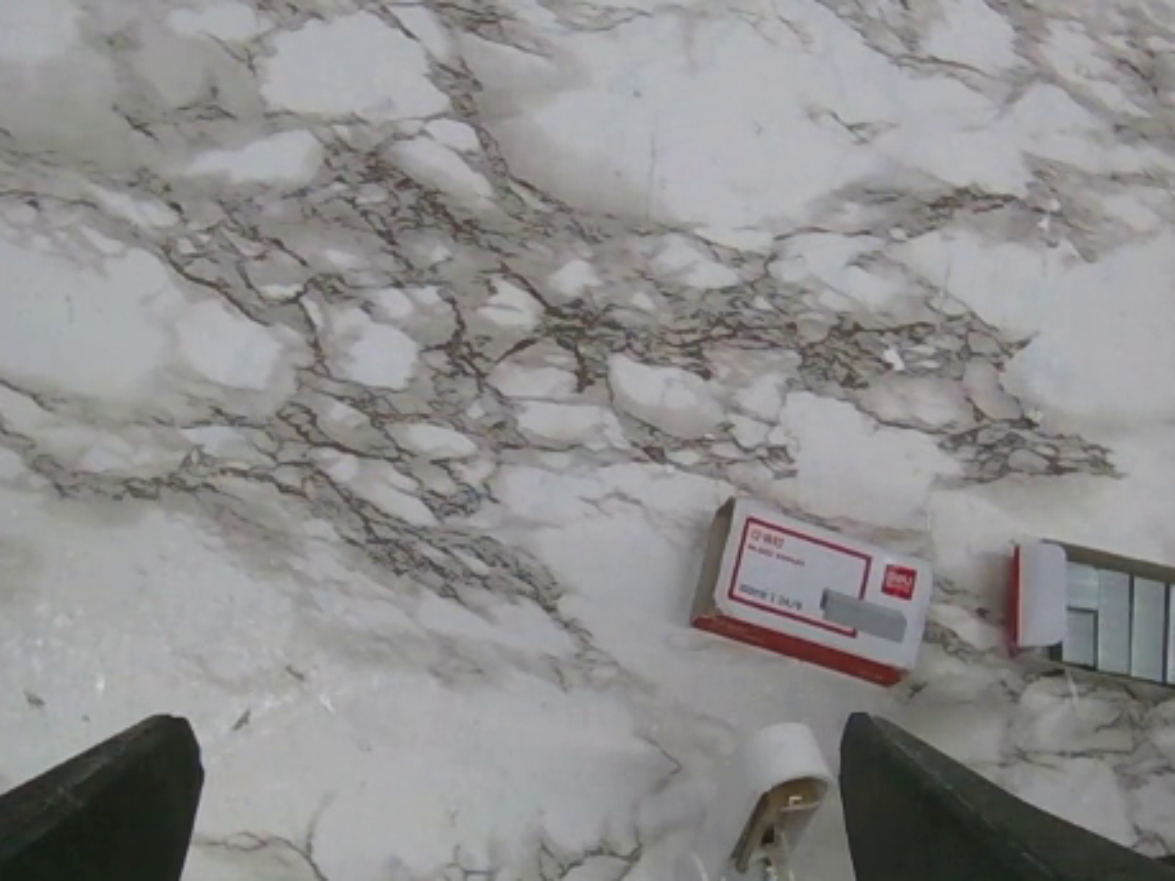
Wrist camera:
* **length (the red-and-white box located at (x=818, y=598)):** 7.1 cm.
* **breadth of the red-and-white box located at (x=818, y=598):** 4.1 cm.
* **sensor-to-red-and-white box located at (x=818, y=598) distance:** 33.5 cm.
